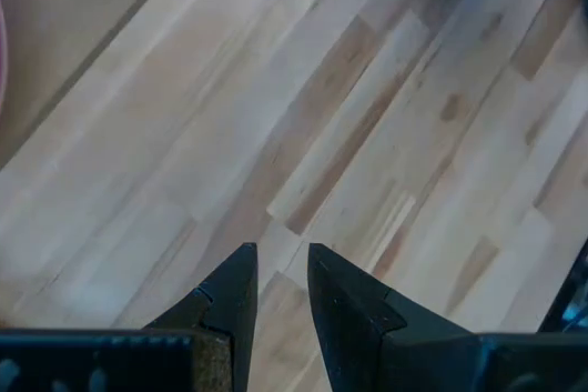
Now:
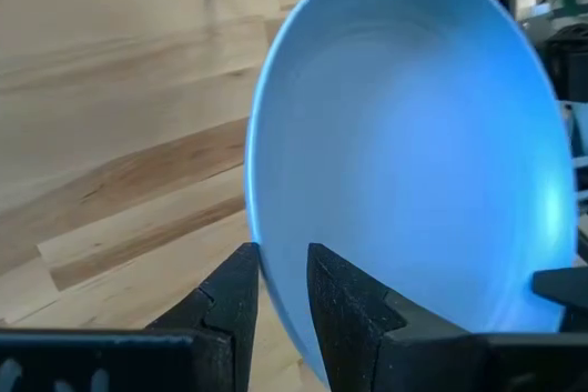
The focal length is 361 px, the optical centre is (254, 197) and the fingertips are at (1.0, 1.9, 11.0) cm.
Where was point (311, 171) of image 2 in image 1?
out of view
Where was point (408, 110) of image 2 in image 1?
out of view
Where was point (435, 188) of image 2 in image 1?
out of view
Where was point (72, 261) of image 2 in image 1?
[294, 210]
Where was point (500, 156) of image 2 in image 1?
out of view
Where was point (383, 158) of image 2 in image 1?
out of view
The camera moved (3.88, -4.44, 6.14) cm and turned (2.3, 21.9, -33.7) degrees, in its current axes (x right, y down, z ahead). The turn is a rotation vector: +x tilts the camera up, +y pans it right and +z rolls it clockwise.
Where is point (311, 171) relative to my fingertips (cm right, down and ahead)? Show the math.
Match in image 1: out of view, so can't triangulate
Depth by eye ≈ 13.5 cm
Right of the camera = (x - centre x) * depth / focal length = (311 - 254) * 13.5 / 361 = 2.1 cm
Down from the camera = (y - centre y) * depth / focal length = (171 - 197) * 13.5 / 361 = -1.0 cm
From the fingertips = (right, down, depth) - fingertips = (2.1, -1.0, 13.5) - (1.0, 1.9, 11.0) = (1.1, -2.9, 2.5) cm
Between the fingers? no
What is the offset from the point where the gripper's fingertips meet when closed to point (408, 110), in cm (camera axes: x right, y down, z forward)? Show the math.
Match in image 1: out of view, so can't triangulate
Depth by eye ≈ 16.1 cm
Right of the camera = (x - centre x) * depth / focal length = (408 - 254) * 16.1 / 361 = 6.9 cm
Down from the camera = (y - centre y) * depth / focal length = (110 - 197) * 16.1 / 361 = -3.9 cm
From the fingertips = (right, down, depth) - fingertips = (6.9, -3.9, 16.1) - (1.0, 1.9, 11.0) = (5.9, -5.8, 5.1) cm
Between the fingers? no
